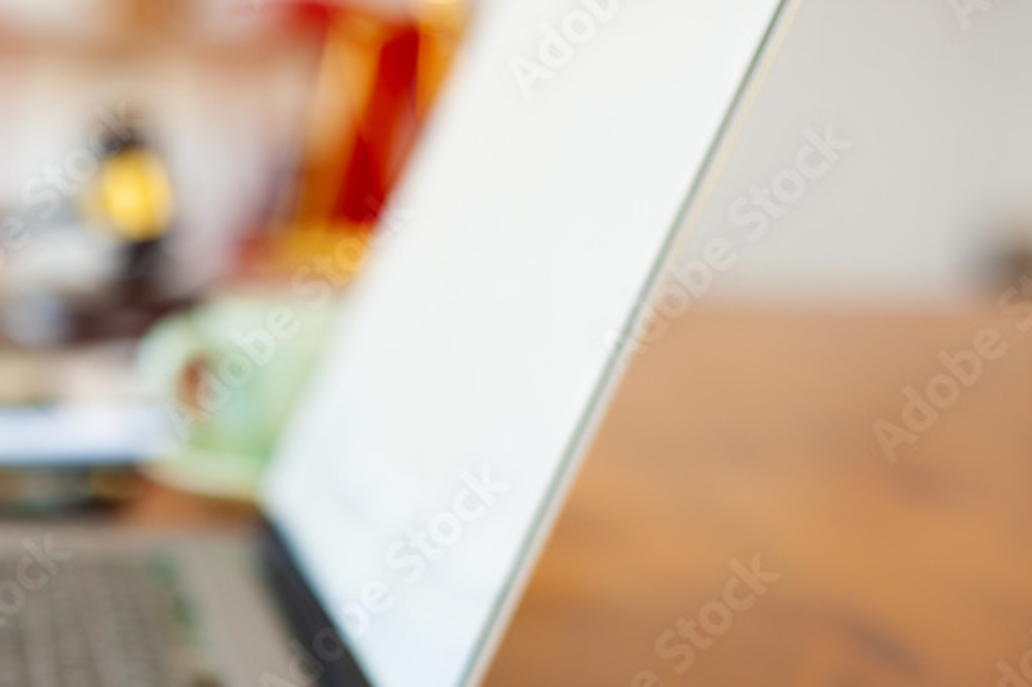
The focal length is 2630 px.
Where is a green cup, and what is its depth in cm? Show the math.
Pixel: (232, 381)
Opposite edges: (179, 486), (284, 290)
Span in pixels = sqrt((284 - 179)^2 + (486 - 290)^2) = 222 px
True span: about 7.8 cm
Distance = focal length * true span / span in pixels = 2630 * 7.8 / 222 = 92.4 cm
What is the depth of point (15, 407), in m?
0.981
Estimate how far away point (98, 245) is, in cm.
118.2
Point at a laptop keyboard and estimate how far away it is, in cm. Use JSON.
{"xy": [24, 664], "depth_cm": 71.8}
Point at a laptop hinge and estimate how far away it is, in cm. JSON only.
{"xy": [341, 681], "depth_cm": 70.5}
